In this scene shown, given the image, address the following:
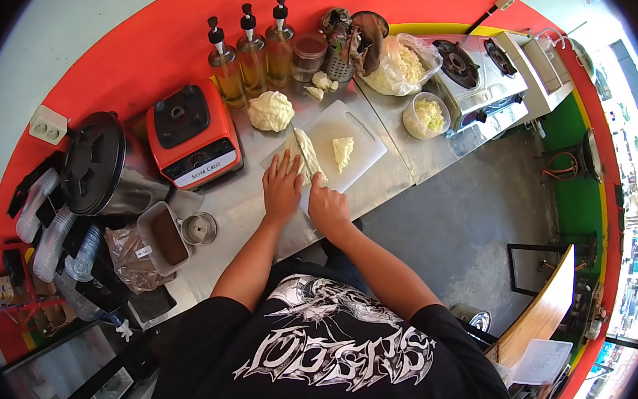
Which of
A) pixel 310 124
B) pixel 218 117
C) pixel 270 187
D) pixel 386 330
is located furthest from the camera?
pixel 310 124

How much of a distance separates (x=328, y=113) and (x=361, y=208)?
30.1cm

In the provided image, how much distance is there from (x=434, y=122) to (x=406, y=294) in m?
0.509

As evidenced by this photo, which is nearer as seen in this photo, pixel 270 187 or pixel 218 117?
pixel 218 117

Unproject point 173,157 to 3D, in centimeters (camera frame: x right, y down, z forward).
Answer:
(-31.2, -9.4, 41.9)

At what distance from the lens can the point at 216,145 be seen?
452mm

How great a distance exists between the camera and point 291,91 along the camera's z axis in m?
0.689

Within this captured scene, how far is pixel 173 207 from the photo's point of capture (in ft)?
1.853

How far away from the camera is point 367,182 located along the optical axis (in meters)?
0.692

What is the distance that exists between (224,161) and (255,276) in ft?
0.908

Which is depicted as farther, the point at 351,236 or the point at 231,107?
the point at 231,107

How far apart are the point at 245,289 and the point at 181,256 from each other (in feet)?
0.786

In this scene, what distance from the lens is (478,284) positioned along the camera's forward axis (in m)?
1.484

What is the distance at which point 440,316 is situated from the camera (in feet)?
1.028

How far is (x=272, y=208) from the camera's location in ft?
1.803

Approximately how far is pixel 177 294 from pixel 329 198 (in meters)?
0.515

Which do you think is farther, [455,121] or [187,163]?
[455,121]

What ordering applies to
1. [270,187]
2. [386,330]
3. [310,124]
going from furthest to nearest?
[310,124] → [270,187] → [386,330]

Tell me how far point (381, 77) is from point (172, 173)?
621mm

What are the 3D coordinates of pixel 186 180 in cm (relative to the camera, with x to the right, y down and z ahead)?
(-31.7, -4.8, 48.7)

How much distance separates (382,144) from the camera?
0.649 m

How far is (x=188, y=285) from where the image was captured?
1.782ft

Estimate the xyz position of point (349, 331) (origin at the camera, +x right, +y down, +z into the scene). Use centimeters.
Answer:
(4.1, 17.3, 26.6)
